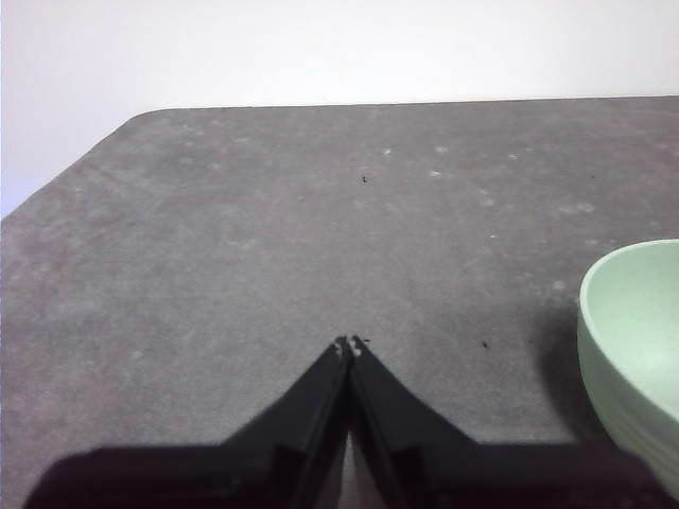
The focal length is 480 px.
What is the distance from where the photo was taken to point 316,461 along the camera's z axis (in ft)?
0.276

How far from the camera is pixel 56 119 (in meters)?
0.734

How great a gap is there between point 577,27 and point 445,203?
43.0 cm

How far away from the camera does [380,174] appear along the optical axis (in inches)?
20.81

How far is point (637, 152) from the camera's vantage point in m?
0.557

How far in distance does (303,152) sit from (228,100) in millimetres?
212

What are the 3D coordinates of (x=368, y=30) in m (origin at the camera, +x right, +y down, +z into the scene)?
(0.030, -0.321, 0.690)

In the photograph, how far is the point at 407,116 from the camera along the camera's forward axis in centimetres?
70.9

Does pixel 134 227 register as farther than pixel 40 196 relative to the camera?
No

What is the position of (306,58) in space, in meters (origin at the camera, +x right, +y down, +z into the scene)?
(-0.061, -0.288, 0.707)

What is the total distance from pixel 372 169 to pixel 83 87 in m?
0.476

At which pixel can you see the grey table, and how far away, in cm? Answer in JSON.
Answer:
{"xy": [264, 233], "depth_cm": 42.5}

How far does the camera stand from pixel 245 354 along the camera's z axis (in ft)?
0.978

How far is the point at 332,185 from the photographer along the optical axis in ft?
1.672

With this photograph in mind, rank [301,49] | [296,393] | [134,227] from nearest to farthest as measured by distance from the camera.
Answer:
[296,393] → [134,227] → [301,49]

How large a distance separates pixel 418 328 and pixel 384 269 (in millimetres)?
71

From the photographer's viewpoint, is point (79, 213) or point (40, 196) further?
point (40, 196)

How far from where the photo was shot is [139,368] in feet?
0.951
